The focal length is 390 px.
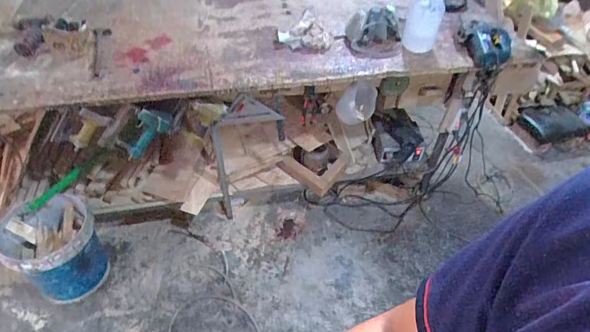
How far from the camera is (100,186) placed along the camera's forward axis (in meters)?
1.547

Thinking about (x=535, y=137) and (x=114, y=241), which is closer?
(x=114, y=241)

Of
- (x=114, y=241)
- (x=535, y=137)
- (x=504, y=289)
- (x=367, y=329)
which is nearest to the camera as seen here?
(x=504, y=289)

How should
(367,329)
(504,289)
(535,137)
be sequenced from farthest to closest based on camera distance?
(535,137) > (367,329) > (504,289)

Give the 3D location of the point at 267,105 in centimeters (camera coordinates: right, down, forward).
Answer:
(-9.2, -20.2, 129.2)

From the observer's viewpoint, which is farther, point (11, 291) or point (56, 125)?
point (11, 291)

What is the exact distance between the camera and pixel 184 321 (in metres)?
1.377

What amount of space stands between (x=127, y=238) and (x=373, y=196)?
3.573 ft

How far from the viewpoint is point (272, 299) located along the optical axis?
4.745ft

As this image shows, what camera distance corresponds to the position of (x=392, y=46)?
123.6 cm

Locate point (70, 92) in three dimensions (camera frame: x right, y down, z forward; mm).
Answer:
(-648, -213, 1125)

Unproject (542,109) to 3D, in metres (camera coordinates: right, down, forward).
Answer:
(1.203, -0.275, 1.875)

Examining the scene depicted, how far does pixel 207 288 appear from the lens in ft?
4.809

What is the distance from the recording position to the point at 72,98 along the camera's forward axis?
1.113 m

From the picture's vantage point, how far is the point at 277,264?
155.4 cm

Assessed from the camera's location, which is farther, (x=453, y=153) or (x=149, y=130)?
(x=453, y=153)

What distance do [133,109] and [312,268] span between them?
0.869m

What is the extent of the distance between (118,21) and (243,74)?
0.580m

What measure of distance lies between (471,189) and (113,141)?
4.695 ft

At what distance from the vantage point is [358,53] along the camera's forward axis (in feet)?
4.087

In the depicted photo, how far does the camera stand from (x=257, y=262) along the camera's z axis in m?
1.551

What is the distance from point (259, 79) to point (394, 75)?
1.360 feet

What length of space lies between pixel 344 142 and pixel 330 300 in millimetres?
638
